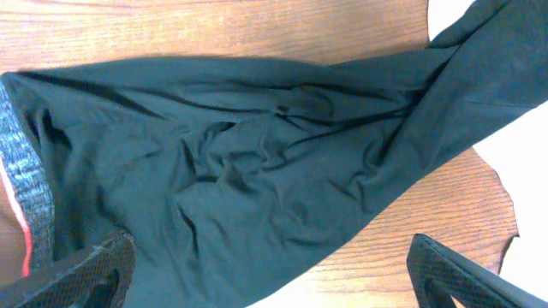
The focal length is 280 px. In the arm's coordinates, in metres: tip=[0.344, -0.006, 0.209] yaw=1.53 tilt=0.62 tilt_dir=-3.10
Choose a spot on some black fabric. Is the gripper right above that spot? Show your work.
Black fabric: at (242, 157)
Going straight down, the gripper lands at: (283, 221)
Gap right in the picture ≈ -0.047 m
Gap up in the picture ≈ 0.071 m
Picture right, in the arm's axes = (cos(yaw), sin(yaw)) = (cos(1.53), sin(1.53)) = (0.041, 0.999)
Picture up, in the arm's axes = (-sin(yaw), cos(yaw)) = (-0.999, 0.041)
Move = gap right · picture right + gap up · picture up = -0.047 · (0.041, 0.999) + 0.071 · (-0.999, 0.041) = (-0.073, -0.044) m
New position = tip + move = (0.344, -0.006) + (-0.073, -0.044) = (0.271, -0.050) m
Distance to move = √((-0.073)² + (-0.044)²) = 0.085 m
Lined up (within 0.02 m)? 0.085 ≥ 0.02, so no
